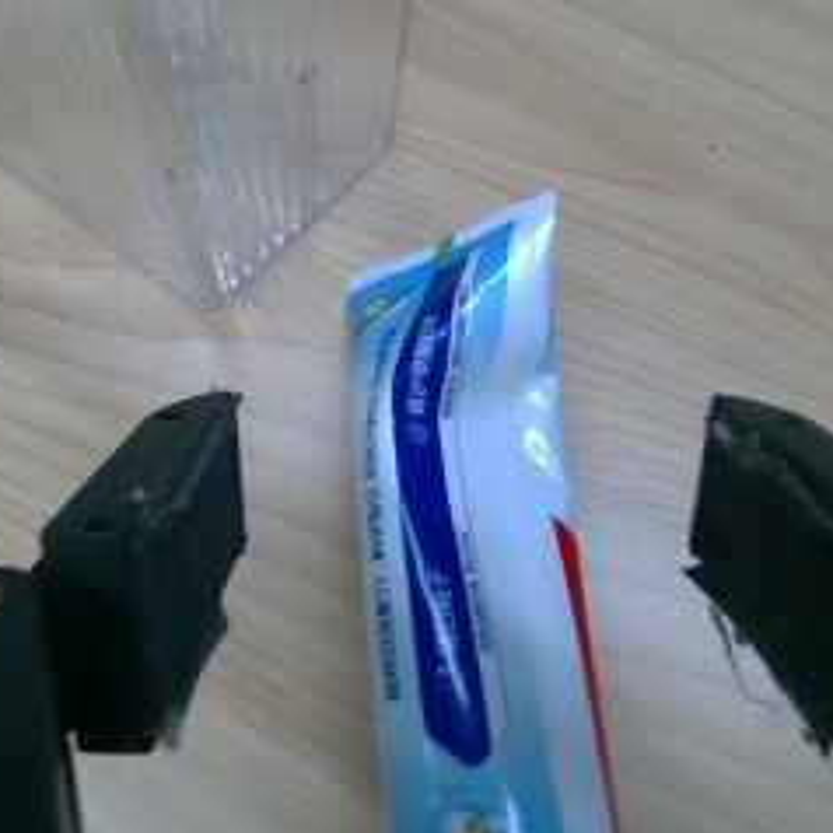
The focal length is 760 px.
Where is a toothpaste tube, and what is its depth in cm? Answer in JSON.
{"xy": [495, 764], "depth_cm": 12.3}
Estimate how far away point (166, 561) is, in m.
0.072
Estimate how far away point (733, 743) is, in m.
0.158
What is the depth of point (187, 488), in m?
0.078
